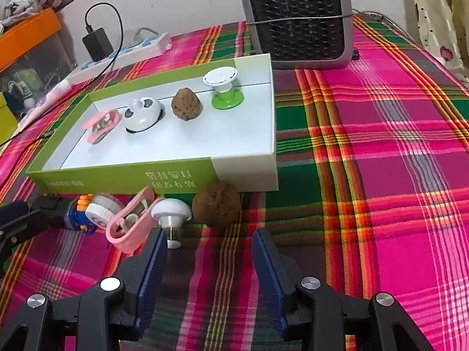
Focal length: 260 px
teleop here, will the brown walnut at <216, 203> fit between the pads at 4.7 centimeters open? Yes
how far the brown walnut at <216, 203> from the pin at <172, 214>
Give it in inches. 1.1 inches
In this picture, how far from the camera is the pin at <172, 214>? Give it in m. 0.152 meters
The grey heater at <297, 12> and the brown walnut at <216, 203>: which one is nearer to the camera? The brown walnut
